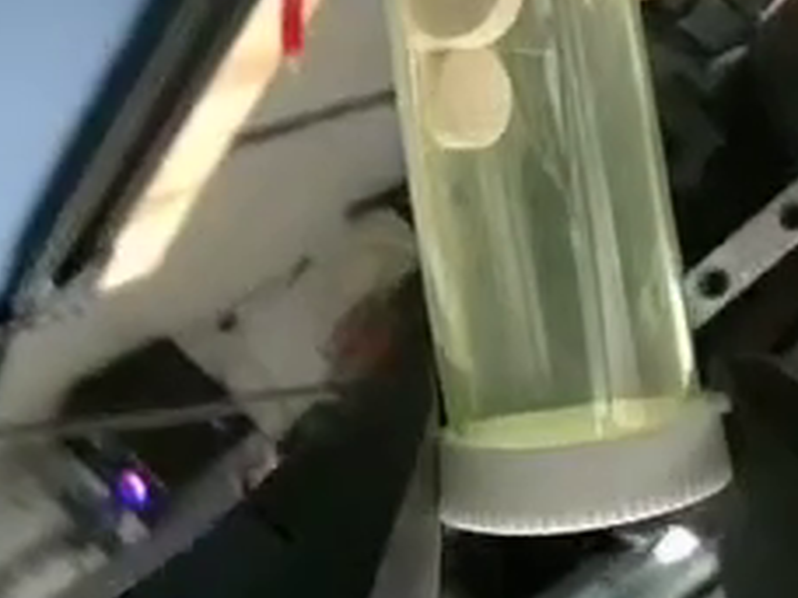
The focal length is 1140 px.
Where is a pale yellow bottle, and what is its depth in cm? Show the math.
Pixel: (533, 127)
Endpoints: (405, 163), (659, 134)
Size in pixels = √((659 - 405)² + (163 - 134)²) = 256 px
Actual size ≈ 2.2 cm
Distance from the camera = focal length · actual size / size in pixels = 1140 · 2.2 / 256 = 9.8 cm
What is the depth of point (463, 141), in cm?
9.7
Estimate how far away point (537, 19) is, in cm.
9.8
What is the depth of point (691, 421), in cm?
9.2
